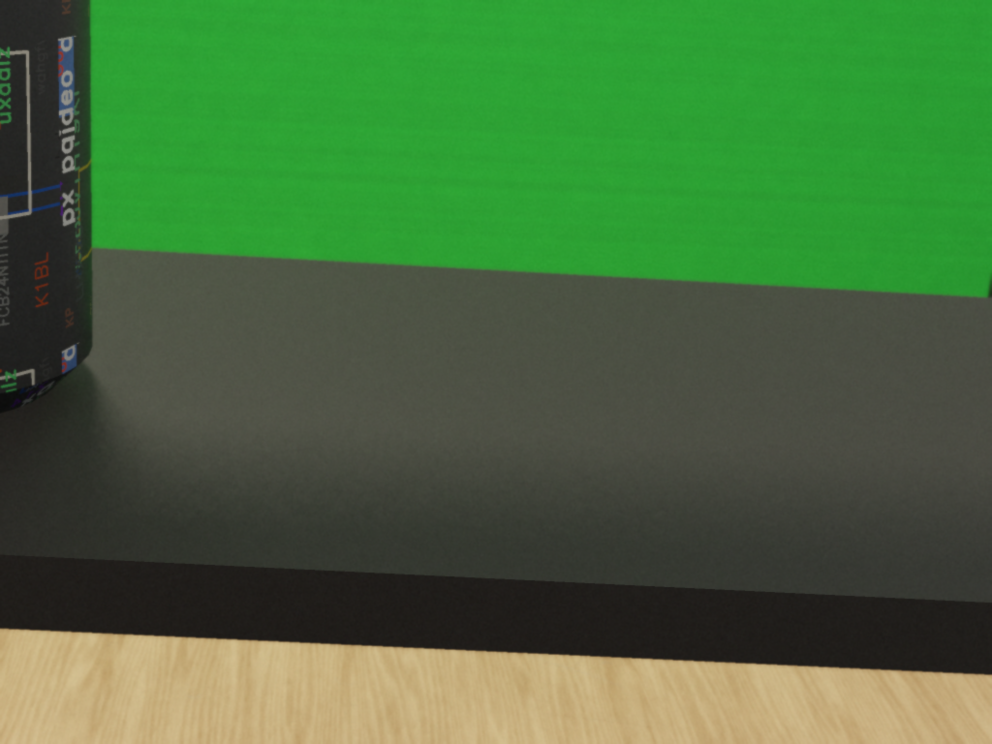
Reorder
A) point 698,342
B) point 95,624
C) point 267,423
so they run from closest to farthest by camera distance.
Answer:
point 95,624, point 267,423, point 698,342

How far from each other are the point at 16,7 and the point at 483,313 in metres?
0.135

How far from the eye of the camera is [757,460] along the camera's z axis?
294mm

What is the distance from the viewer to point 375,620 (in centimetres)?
24.1

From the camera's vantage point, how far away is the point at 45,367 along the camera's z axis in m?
0.291

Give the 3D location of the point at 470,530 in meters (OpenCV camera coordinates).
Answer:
(-0.004, 0.024, 0.256)

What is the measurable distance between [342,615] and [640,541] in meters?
0.047

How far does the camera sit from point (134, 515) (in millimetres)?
253

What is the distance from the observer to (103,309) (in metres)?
0.359

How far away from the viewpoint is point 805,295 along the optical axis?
1.339 feet

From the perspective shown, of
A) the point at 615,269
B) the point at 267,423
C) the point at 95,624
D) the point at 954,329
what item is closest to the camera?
the point at 95,624

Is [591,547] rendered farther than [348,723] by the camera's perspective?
No

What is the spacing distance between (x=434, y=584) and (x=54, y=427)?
8.3 cm

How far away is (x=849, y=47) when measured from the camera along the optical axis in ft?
3.196

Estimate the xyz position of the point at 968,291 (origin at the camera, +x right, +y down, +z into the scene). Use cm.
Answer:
(28.2, -4.8, 102.4)

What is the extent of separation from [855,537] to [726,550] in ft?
0.074

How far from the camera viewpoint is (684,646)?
24.3 centimetres

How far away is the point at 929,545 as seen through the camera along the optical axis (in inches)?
10.29

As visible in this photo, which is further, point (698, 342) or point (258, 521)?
point (698, 342)

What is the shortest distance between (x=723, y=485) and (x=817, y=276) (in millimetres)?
752

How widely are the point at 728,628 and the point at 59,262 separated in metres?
0.128

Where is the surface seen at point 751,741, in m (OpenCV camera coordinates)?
(0.114, 0.165, 0.766)

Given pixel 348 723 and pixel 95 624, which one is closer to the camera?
pixel 95 624
